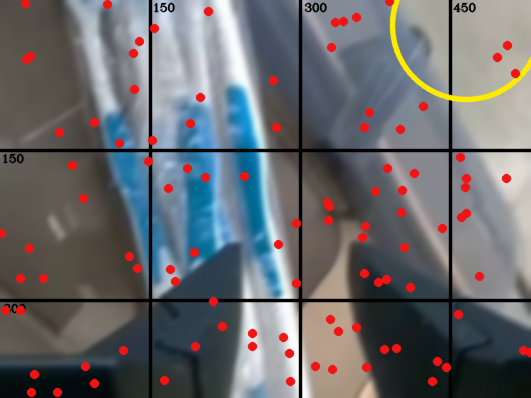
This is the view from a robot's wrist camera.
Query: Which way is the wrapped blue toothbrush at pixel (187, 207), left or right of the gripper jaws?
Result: Left
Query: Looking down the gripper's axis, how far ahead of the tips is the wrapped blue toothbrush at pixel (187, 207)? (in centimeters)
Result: 2.6 cm
